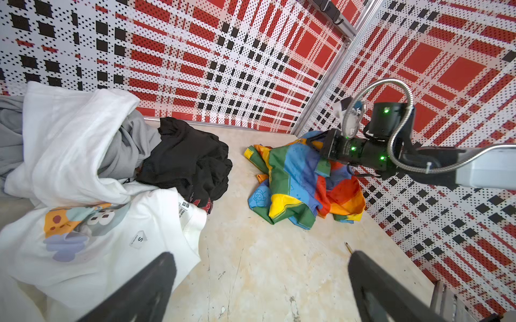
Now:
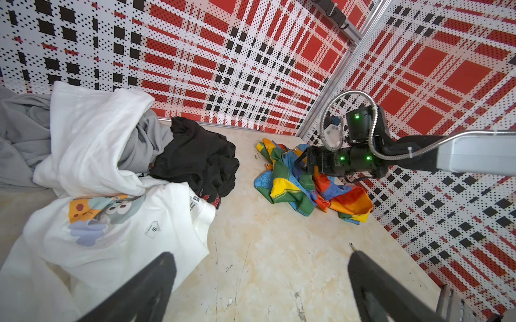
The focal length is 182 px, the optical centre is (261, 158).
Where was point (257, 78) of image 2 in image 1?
[250, 75]
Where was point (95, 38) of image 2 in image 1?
[75, 34]
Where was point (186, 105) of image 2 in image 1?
[177, 103]
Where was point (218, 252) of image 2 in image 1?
[210, 259]
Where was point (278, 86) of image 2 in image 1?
[272, 83]
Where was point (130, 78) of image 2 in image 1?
[115, 76]
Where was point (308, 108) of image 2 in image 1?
[303, 105]
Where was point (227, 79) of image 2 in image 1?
[219, 76]
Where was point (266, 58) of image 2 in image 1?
[259, 54]
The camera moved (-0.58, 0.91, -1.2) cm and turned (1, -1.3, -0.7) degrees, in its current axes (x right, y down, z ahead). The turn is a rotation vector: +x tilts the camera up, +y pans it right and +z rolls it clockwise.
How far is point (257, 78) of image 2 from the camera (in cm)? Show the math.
Same point in image 1: (250, 75)
Lens distortion: small
With the camera's turn undone = (250, 75) rotated by (-1, 1.3, 0.7) degrees = (255, 79)
Shift in x = 255 - 257 = -2 px, too small to triangulate
Estimated depth ≈ 66.1 cm
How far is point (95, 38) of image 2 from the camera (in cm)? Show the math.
Same point in image 1: (75, 34)
Lens distortion: small, but non-square pixels can throw off triangulation
Estimated depth ≈ 39.5 cm
